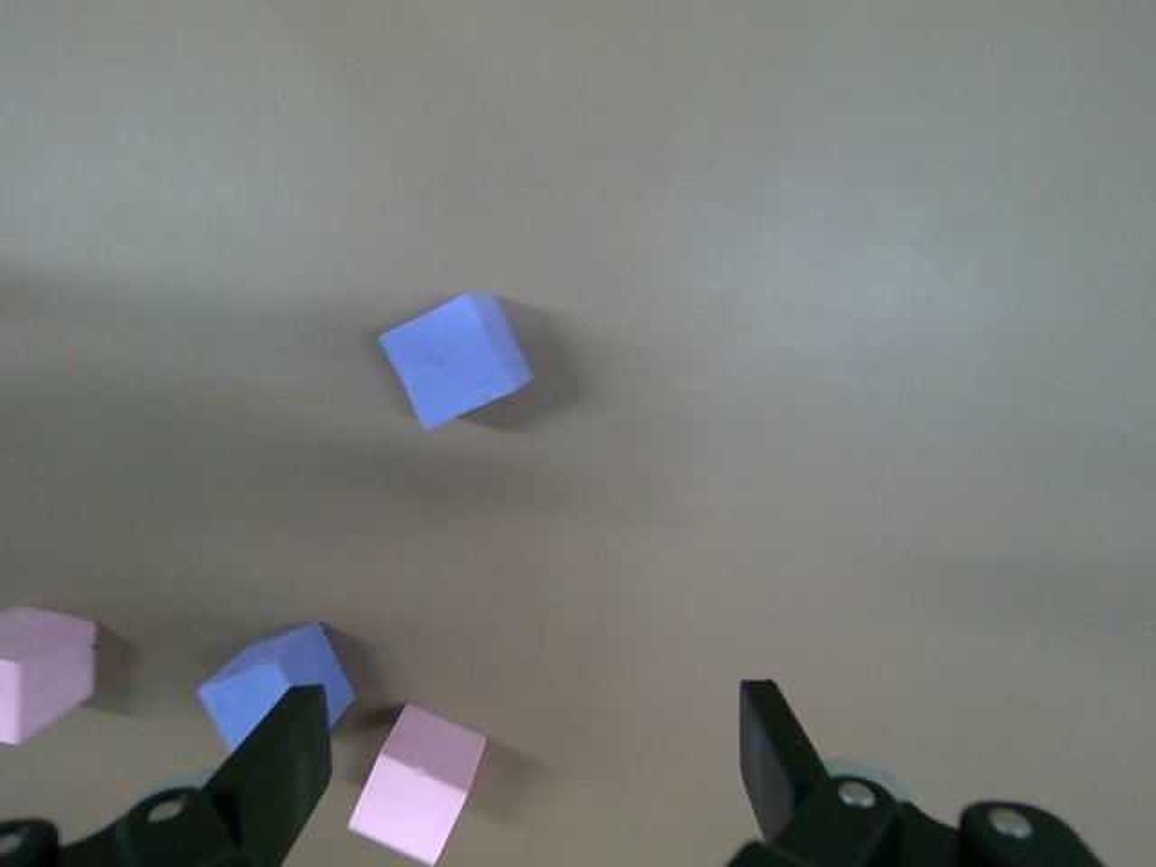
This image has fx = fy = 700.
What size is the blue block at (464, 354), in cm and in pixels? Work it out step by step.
True span ≈ 7.1 cm
Edge pixels: (403, 384), (512, 331)
Span in pixels = sqrt((512 - 403)^2 + (384 - 331)^2) = 121 px
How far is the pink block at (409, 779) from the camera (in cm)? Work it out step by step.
True span ≈ 6.1 cm
Edge pixels: (375, 764), (464, 804)
Span in pixels = sqrt((464 - 375)^2 + (804 - 764)^2) = 98 px
Depth = focal length * true span / span in pixels = 700 * 6.1 / 98 = 43.6 cm
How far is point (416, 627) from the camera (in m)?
0.476
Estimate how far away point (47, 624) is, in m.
0.486
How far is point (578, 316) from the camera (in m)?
0.425
